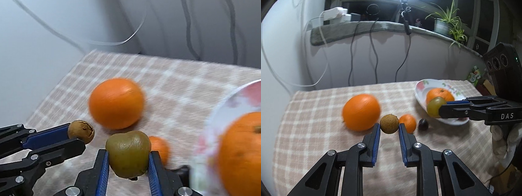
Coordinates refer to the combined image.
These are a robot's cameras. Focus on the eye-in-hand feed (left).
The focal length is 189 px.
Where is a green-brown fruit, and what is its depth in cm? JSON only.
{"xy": [128, 157], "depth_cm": 11.3}
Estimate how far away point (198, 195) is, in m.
0.07
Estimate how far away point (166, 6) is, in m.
0.42
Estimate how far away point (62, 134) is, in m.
0.19
